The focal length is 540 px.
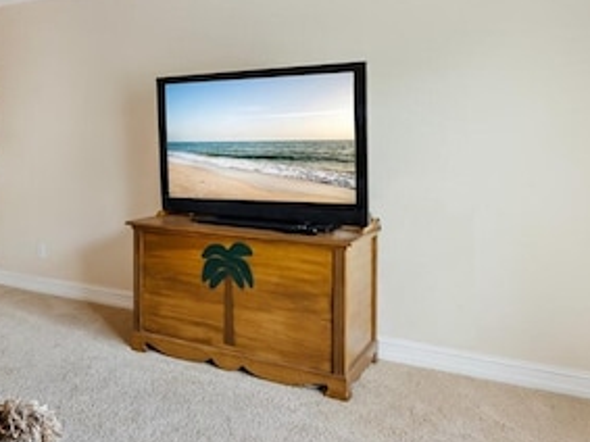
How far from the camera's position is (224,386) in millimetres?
2611

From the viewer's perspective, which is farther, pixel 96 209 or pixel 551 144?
pixel 96 209

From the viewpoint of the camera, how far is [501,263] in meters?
2.90

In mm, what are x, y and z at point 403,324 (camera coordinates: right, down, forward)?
(511, 506, 3093)

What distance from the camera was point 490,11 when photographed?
9.02 feet

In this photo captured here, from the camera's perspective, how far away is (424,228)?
9.81ft

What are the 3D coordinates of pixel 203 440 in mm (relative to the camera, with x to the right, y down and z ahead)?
(-369, 817, 2140)

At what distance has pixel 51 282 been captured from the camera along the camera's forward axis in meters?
3.84

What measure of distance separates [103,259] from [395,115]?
7.03 feet

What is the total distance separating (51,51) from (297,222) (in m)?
2.35

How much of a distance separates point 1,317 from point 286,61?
2.40 metres

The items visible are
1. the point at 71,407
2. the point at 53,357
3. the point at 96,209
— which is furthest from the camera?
the point at 96,209

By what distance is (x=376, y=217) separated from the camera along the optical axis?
304 centimetres

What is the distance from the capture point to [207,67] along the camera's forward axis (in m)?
3.24

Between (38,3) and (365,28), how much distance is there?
8.13 ft

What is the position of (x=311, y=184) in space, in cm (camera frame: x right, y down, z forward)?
(6, -19, 276)

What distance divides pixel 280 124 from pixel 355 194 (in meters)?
0.51

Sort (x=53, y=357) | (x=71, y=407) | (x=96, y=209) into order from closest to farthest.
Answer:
1. (x=71, y=407)
2. (x=53, y=357)
3. (x=96, y=209)

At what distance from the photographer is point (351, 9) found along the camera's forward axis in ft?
9.63

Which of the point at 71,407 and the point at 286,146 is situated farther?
the point at 286,146

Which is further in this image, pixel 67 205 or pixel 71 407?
pixel 67 205

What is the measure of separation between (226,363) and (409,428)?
856 millimetres

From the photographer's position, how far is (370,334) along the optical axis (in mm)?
2992
